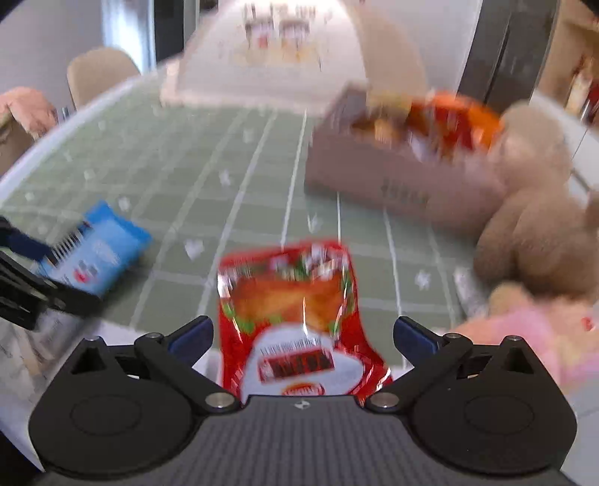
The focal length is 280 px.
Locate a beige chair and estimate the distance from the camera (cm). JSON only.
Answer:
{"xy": [100, 75], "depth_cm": 72.5}

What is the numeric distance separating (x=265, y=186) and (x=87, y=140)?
1.136ft

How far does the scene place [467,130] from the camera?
26.4 centimetres

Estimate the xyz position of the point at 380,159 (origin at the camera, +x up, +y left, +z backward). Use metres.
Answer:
(0.084, -0.070, -0.234)

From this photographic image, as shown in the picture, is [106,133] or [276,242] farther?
[106,133]

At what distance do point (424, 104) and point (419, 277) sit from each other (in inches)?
8.99

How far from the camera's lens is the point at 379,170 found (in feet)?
0.796

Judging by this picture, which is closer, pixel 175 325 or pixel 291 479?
pixel 291 479

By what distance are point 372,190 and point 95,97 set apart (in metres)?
1.133

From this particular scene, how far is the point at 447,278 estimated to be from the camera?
0.223 meters

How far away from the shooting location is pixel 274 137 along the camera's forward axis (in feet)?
1.137

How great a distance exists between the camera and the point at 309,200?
0.881ft

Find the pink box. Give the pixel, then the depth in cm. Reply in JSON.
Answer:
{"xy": [393, 179], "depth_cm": 24.4}

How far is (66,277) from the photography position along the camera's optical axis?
15.6cm

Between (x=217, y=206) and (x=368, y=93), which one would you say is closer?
(x=217, y=206)

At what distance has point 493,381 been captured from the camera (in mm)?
54

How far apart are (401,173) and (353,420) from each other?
0.230 meters

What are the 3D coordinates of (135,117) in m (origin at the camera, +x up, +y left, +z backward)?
(0.238, 0.295, -0.385)

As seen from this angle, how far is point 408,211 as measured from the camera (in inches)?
10.41

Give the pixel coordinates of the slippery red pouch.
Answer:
[299, 318]
